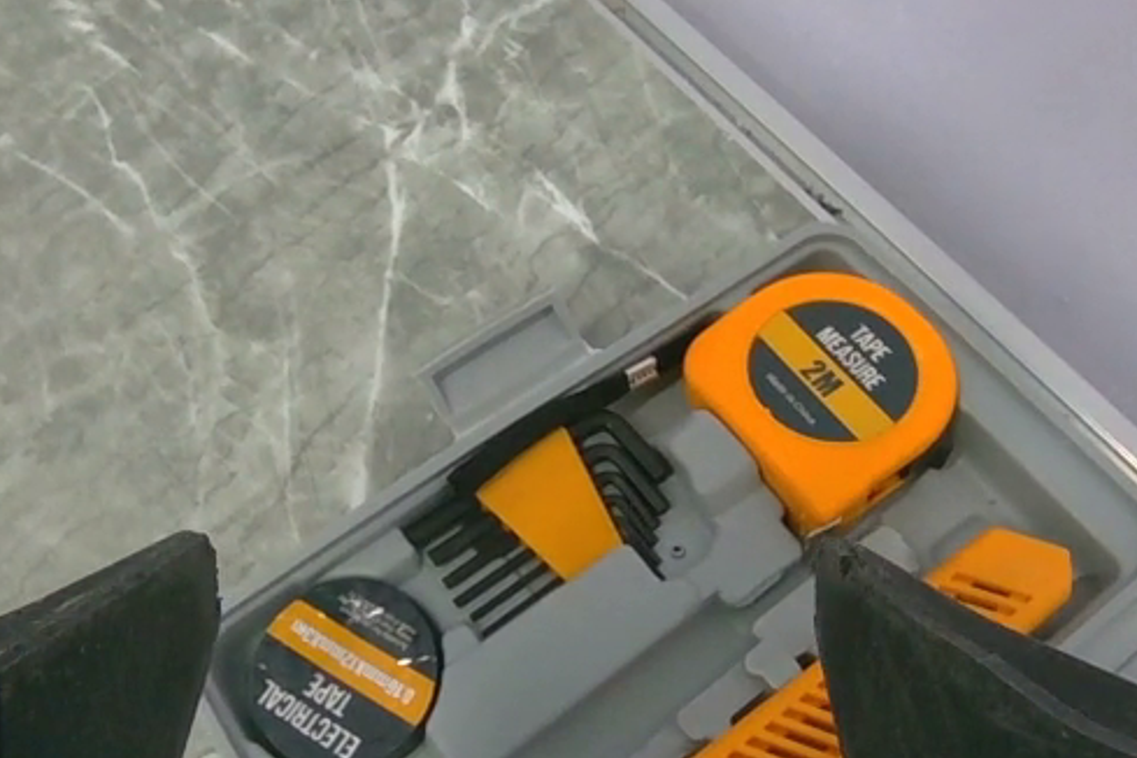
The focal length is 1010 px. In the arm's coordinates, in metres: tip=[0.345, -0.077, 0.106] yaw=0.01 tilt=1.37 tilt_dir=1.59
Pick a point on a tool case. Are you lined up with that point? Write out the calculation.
Tool case: at (591, 687)
Going straight down, the gripper lands at: (548, 696)
Offset right in the image ≈ 0.009 m
Offset up in the image ≈ 0.002 m
Image right, in the arm's axes = (cos(yaw), sin(yaw)) = (cos(0.01), sin(0.01)) = (1.000, 0.010)
Image up, in the arm's axes = (-sin(yaw), cos(yaw)) = (-0.010, 1.000)
Move = offset right × image right + offset up × image up = 0.009 × (1.000, 0.010) + 0.002 × (-0.010, 1.000) = (0.009, 0.002) m
Goal = tip + move = (0.345, -0.077) + (0.009, 0.002) = (0.354, -0.075) m
Distance to move = √(0.009² + 0.002²) = 0.009 m
Lined up (within 0.02 m)? 0.009 < 0.02, so yes
